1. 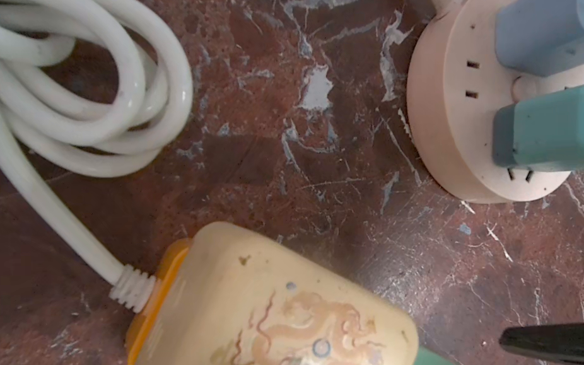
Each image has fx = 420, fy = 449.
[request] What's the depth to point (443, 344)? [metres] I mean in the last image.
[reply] 0.215
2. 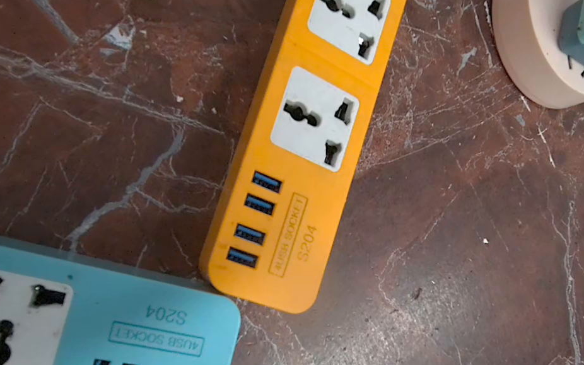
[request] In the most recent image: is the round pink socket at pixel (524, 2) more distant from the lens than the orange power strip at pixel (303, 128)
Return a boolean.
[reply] true
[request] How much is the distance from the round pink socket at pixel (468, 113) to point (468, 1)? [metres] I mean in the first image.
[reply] 0.047
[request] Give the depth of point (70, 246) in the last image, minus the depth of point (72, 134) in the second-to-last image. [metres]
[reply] 0.049
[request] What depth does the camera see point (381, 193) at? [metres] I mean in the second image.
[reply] 0.230
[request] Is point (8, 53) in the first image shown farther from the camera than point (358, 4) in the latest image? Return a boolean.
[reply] false
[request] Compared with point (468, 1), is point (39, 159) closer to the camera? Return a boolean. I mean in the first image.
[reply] true
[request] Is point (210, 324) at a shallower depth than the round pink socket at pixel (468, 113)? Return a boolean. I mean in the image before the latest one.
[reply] true
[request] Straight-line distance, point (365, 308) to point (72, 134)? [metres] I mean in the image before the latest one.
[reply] 0.099
